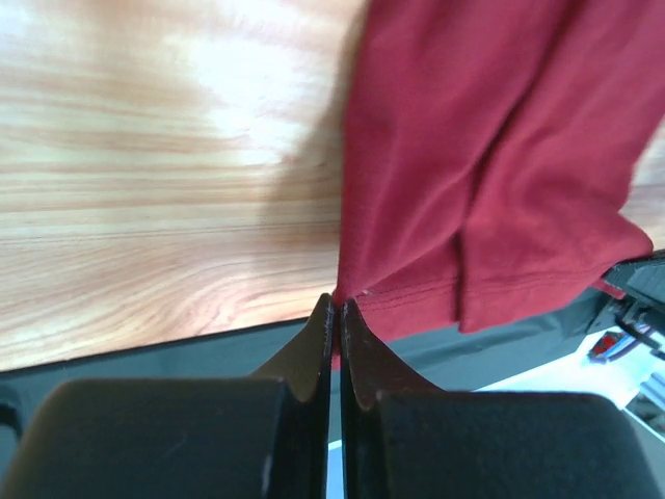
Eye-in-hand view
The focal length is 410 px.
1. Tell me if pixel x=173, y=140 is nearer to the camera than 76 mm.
no
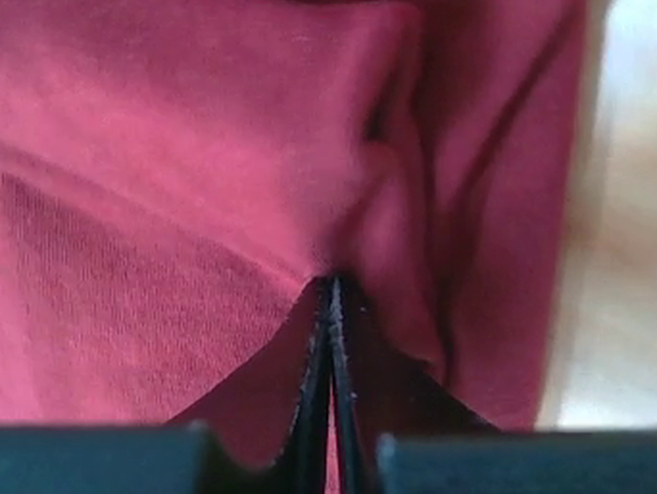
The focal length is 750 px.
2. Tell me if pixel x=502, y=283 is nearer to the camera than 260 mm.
yes
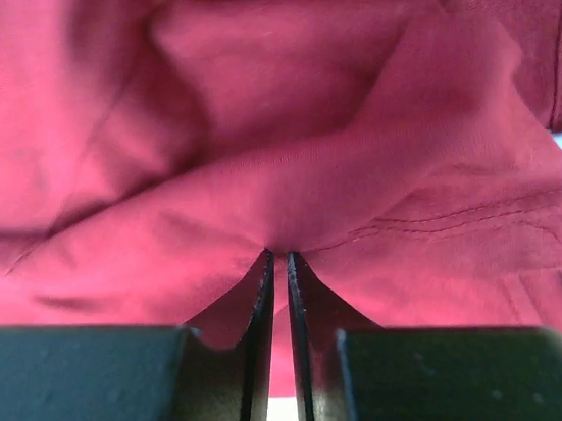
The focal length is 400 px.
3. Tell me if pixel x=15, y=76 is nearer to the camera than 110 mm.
no
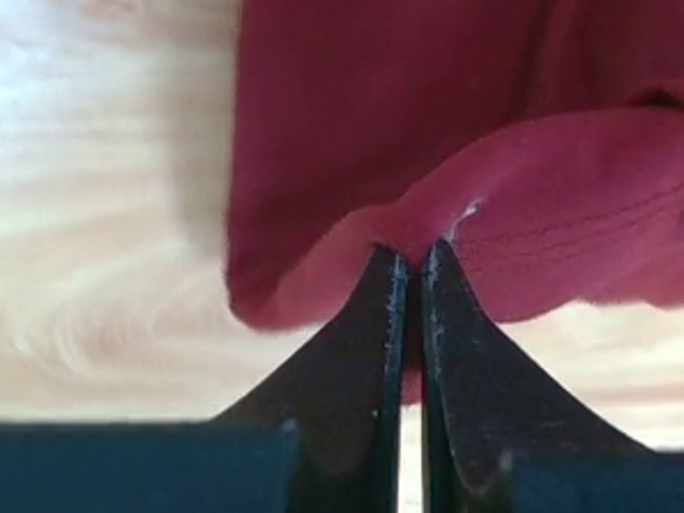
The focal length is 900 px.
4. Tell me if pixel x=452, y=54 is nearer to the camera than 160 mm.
no
